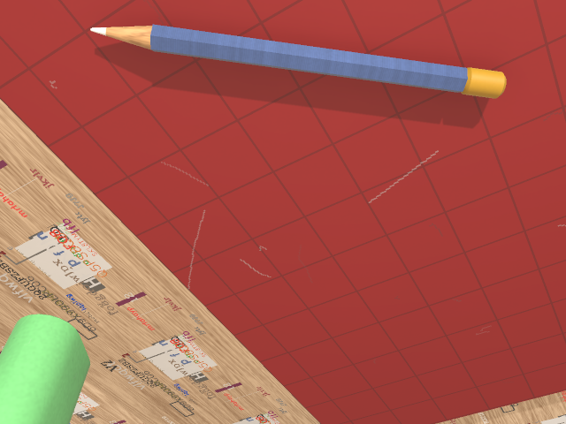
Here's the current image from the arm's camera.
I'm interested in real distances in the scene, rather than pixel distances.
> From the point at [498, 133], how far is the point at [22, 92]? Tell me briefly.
Just about 14.3 cm.
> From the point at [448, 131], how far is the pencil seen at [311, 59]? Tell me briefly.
Just about 5.0 cm.
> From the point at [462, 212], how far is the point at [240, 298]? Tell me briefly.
Just about 9.0 cm.
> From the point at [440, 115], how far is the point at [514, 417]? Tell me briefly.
Just about 151.8 cm.
